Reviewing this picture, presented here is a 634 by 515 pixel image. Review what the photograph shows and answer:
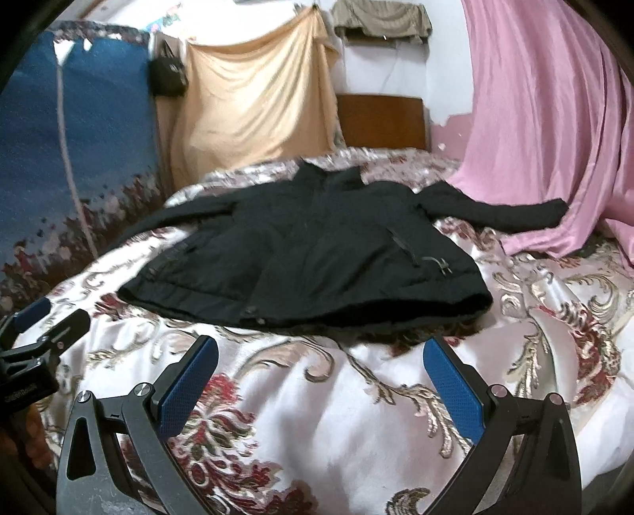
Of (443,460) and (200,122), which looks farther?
(200,122)

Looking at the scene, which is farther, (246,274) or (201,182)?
(201,182)

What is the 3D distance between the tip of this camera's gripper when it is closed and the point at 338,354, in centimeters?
5.9

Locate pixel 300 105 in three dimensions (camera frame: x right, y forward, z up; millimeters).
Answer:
(-123, 1401, 1118)

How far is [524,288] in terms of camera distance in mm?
241

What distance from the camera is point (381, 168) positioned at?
3.542ft

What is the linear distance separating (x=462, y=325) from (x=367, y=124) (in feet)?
6.246

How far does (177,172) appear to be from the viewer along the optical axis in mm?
1405

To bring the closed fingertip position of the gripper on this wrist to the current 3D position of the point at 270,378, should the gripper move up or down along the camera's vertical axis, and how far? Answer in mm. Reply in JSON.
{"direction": "down", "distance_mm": 39}

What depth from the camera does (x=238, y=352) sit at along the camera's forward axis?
6.97 inches

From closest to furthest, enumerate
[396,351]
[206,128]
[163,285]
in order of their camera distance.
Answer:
[396,351], [163,285], [206,128]

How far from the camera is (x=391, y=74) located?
4.850ft

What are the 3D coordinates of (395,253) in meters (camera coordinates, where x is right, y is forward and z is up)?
(0.109, 0.335, 0.022)

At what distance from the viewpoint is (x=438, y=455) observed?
0.095m

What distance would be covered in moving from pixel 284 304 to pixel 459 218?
44.5cm

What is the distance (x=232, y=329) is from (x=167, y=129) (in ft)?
5.829

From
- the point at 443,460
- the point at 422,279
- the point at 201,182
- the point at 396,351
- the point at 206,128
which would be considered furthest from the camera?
the point at 206,128

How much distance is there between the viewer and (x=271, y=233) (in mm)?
437

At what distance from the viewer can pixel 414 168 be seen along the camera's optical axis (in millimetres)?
1134

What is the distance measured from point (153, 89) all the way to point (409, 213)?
1666 millimetres

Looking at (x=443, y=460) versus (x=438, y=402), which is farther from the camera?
(x=438, y=402)

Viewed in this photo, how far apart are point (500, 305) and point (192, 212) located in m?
0.666

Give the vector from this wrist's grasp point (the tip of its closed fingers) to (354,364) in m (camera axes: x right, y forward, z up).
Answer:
(0.025, 0.040, -0.033)

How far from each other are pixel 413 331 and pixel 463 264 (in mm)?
104

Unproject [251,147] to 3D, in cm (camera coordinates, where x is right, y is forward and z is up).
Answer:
(-41.8, 137.1, 76.4)

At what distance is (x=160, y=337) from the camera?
0.189 m

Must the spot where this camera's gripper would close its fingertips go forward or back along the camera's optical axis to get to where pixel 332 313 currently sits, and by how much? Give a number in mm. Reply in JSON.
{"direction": "forward", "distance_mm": 117}
